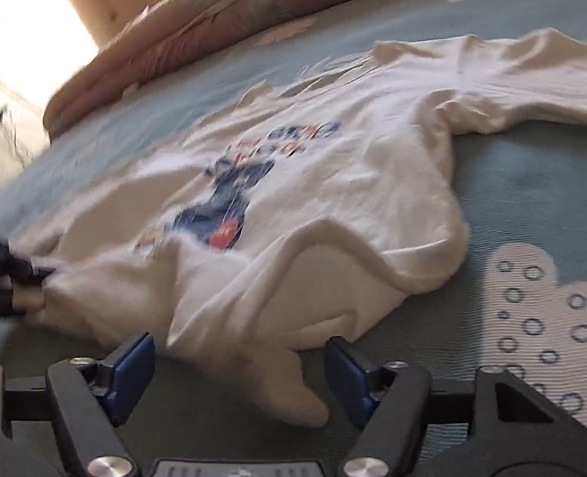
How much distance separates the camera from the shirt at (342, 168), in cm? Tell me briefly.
The camera is separated from the shirt at (342, 168) by 28.7 centimeters.
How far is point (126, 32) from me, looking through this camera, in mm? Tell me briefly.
The camera sees point (126, 32) at a depth of 1151 millimeters.
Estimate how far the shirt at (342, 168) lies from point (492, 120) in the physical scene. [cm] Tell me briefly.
The Euclidean distance from point (492, 120) to the shirt at (342, 168) measures 10.5 centimeters.
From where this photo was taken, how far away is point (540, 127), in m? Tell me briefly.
Point (540, 127) lies at roughly 0.228 meters from the camera.
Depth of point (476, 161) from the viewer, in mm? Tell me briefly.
The camera is separated from point (476, 161) by 238 millimeters.
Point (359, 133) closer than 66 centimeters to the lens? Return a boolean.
true
